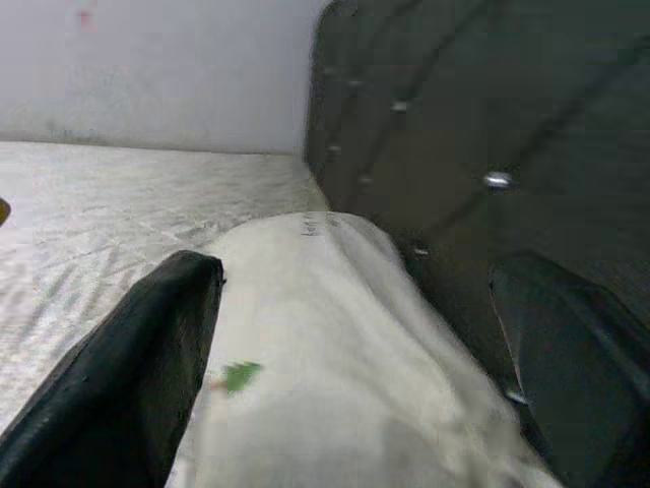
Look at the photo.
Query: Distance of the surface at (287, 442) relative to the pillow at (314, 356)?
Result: 8.8cm.
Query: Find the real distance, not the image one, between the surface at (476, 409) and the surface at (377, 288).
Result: 18.0cm.
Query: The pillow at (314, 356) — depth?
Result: 42.9cm.
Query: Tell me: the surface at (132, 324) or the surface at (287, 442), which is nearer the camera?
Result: The surface at (132, 324).
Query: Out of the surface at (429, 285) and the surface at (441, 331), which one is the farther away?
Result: The surface at (429, 285).
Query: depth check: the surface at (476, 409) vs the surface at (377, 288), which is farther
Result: The surface at (377, 288).
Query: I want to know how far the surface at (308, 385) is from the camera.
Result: 40.4cm.
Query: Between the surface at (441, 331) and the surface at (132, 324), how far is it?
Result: 43.7cm.
